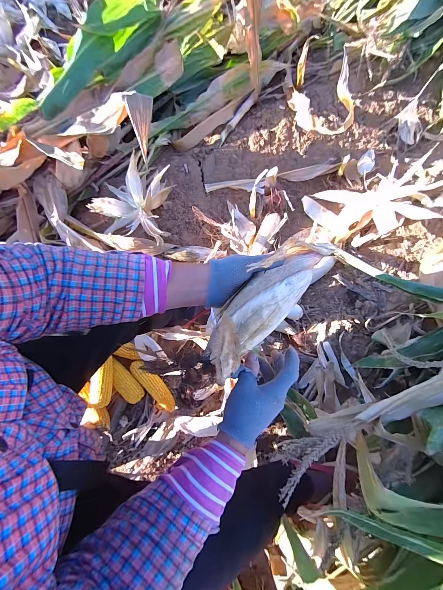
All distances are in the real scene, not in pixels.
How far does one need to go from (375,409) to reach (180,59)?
55.29 inches

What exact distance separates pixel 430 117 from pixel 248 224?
107.9 centimetres

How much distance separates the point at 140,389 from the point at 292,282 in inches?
23.47

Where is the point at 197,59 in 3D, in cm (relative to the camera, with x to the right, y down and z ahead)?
(-10.5, -104.1, 110.2)

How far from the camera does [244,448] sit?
12.98 inches

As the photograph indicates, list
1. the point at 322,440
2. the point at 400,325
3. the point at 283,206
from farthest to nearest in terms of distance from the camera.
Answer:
the point at 283,206 > the point at 400,325 > the point at 322,440

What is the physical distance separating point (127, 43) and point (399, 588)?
1.695 m

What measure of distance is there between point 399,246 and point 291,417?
692 mm

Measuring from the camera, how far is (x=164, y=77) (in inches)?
39.19

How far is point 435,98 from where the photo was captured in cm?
112.3

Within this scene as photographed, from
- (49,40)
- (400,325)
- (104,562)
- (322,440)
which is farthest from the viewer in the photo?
(49,40)

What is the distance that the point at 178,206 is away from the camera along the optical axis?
2.998ft

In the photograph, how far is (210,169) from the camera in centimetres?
96.4

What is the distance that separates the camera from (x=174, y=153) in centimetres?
98.6

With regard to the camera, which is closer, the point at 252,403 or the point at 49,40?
the point at 252,403

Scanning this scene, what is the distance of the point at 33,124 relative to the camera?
0.941m

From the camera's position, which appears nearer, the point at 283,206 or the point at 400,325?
the point at 400,325

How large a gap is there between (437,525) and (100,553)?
519 millimetres

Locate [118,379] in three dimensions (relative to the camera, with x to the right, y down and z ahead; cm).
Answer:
(-30.1, 24.7, 72.8)

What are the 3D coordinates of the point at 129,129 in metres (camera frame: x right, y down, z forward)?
(-0.373, -0.671, 1.009)

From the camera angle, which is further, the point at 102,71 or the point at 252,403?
the point at 102,71

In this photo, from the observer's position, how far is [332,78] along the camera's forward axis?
3.605 feet

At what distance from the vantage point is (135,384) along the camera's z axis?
28.82 inches
